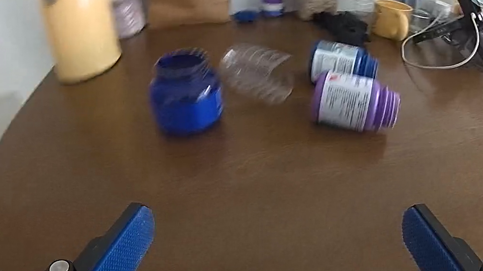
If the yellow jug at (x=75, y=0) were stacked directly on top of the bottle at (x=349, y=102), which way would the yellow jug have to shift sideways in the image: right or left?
right
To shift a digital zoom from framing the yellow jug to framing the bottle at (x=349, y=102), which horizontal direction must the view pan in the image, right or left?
right
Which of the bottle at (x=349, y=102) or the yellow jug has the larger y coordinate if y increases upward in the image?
the yellow jug
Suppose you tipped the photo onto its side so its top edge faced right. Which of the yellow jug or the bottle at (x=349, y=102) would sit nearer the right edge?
the yellow jug
